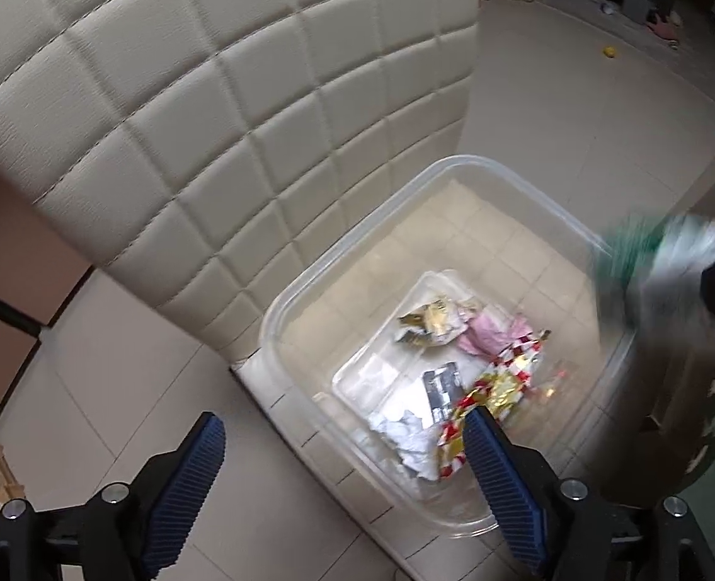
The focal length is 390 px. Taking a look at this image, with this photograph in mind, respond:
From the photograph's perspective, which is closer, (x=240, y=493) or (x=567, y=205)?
(x=240, y=493)

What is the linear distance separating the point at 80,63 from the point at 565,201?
4.014 ft

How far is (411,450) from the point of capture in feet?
1.216

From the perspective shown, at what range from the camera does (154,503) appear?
0.218 ft

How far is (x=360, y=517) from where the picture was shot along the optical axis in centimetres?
36.6

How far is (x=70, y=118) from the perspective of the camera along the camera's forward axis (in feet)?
0.435

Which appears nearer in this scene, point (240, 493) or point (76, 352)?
point (240, 493)

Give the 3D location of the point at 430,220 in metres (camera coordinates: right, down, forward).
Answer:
(0.084, -0.081, 0.436)

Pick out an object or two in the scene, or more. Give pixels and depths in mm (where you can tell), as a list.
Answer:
- clear plastic bin [280,312]
- cream quilted chair [217,72]: 187 mm

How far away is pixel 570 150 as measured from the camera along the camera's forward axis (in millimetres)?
1146

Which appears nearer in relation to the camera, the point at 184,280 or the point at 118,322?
the point at 184,280

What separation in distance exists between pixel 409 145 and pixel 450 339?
0.205 m

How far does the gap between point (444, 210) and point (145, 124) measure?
319mm

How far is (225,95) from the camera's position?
7.93 inches

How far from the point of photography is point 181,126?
0.191 meters

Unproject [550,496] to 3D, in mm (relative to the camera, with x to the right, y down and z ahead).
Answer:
(44, 46, 71)

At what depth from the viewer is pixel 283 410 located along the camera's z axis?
0.418 meters

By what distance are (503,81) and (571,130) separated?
34.3cm
